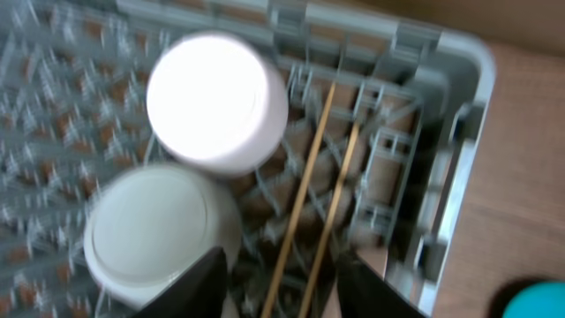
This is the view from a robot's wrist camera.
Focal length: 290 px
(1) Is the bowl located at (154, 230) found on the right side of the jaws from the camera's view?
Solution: nope
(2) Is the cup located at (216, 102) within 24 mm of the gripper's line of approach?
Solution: nope
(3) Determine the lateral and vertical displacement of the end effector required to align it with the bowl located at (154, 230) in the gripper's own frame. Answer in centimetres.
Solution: left by 9.0 cm; down by 6.1 cm
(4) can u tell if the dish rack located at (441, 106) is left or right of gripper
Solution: right
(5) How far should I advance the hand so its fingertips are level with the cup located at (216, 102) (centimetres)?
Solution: 14.5 cm
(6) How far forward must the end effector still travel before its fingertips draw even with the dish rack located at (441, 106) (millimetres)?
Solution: 162 mm
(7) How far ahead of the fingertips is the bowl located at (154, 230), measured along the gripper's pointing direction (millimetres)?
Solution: 88 mm
